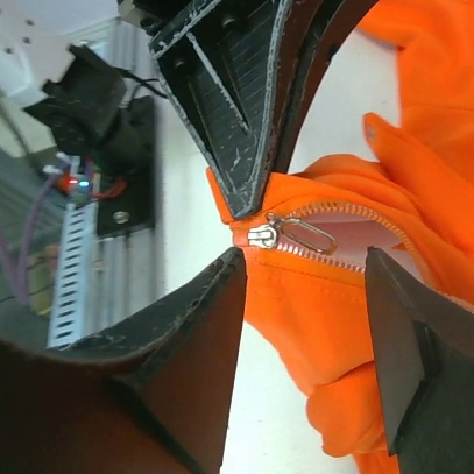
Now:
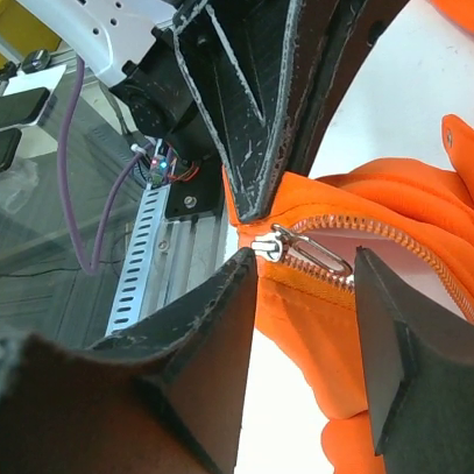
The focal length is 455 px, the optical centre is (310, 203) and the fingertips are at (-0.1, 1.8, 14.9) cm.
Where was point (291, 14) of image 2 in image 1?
[274, 41]
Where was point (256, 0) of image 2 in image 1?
[231, 28]
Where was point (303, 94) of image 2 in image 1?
[283, 106]
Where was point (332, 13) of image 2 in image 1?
[302, 39]
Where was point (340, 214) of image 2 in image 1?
[326, 202]
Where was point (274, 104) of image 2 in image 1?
[259, 116]
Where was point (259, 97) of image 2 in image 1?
[242, 110]
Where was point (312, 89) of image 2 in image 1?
[289, 101]
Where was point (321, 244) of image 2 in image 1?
[313, 225]
